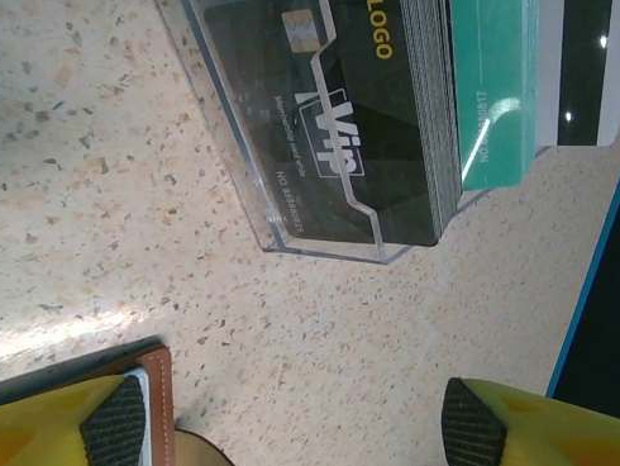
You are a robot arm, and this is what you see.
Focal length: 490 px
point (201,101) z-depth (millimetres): 150
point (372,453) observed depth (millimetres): 318
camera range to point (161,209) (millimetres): 153
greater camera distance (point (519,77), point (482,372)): point (482,372)
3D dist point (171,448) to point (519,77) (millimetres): 175
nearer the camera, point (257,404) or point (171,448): point (171,448)
